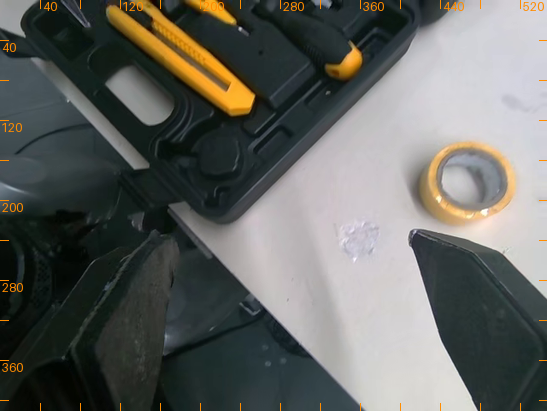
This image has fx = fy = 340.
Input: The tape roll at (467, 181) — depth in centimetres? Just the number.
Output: 18.6
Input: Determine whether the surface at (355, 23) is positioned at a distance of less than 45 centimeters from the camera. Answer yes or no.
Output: yes
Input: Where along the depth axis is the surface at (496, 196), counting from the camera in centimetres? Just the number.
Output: 16.9
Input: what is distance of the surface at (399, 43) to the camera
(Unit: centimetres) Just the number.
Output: 19.4
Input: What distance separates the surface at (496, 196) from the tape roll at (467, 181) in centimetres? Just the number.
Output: 2.0
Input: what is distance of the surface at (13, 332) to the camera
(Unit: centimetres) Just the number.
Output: 27.7
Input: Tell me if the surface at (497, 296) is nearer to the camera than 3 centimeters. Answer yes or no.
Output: no
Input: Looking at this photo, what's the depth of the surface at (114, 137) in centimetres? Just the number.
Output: 21.0
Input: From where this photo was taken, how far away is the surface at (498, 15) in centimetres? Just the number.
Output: 21.3
